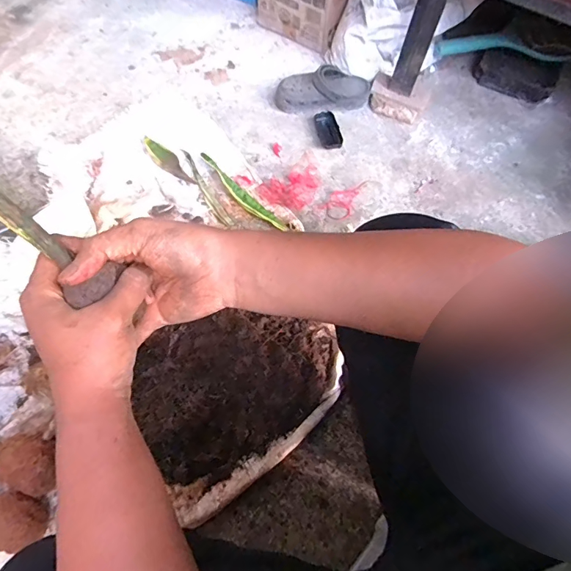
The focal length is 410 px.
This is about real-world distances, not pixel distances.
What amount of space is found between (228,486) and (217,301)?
48.2cm

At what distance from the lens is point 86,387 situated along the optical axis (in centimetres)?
28.9

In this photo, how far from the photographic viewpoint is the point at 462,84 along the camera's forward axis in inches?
42.09

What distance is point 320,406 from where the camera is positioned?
739 millimetres

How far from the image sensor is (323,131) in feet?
3.270

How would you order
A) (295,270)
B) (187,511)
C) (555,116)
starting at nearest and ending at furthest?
(295,270)
(187,511)
(555,116)

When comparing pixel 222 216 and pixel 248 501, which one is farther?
pixel 222 216

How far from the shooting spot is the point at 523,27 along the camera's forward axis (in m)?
0.985

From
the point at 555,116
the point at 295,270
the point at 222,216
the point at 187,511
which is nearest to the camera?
the point at 295,270

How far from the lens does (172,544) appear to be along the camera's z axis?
28.4 cm

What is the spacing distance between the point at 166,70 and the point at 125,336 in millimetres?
1014

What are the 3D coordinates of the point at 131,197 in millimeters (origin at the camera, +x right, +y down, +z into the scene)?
(-345, -197, 919)

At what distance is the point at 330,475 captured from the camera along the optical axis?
713mm

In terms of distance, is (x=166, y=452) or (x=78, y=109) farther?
(x=78, y=109)

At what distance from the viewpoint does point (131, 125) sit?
1.003 m

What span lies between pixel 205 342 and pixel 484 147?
800 mm

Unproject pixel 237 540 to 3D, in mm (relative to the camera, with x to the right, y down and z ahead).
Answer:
(-77, 411, 664)

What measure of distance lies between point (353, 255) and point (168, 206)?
0.687 m

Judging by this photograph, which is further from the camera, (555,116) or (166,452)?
(555,116)

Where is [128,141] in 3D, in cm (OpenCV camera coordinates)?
(-37.6, -34.6, 98.8)

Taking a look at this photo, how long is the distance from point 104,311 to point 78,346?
1.14 inches

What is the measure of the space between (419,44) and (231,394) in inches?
32.07

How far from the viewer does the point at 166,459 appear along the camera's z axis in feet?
2.259
